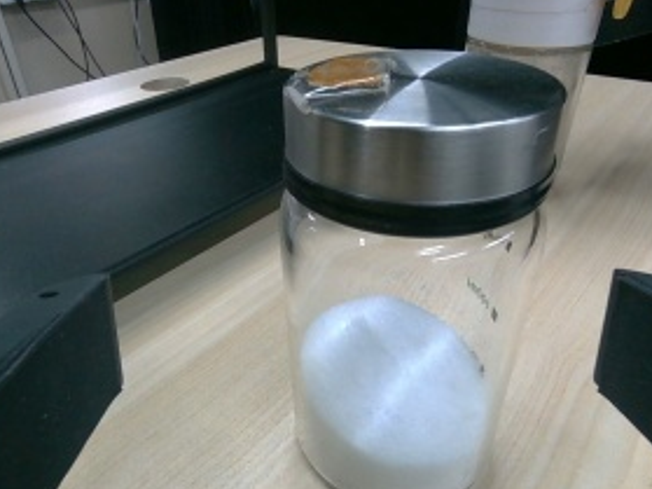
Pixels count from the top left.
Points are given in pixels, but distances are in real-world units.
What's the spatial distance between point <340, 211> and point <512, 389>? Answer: 12.7 cm
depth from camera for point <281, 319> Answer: 22.2 cm
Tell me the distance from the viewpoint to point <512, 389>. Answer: 18.7 cm
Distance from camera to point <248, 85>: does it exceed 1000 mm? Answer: No
